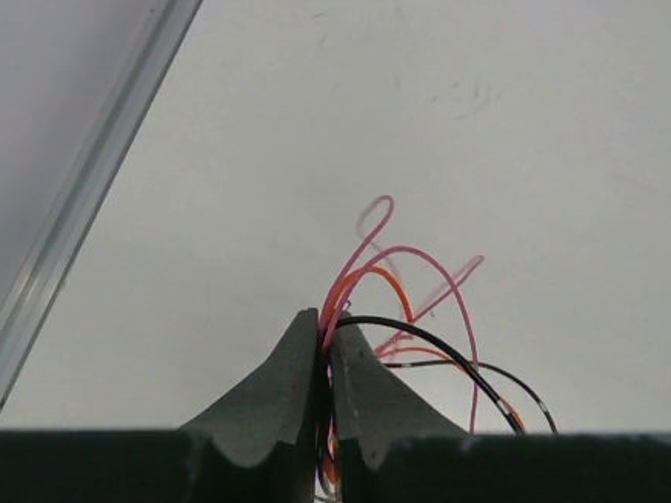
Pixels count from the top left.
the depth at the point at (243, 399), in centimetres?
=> 8.9 centimetres
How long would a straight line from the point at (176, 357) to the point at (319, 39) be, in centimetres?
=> 31.0 centimetres
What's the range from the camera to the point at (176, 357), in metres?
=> 0.483 metres
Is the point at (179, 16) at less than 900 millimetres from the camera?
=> Yes
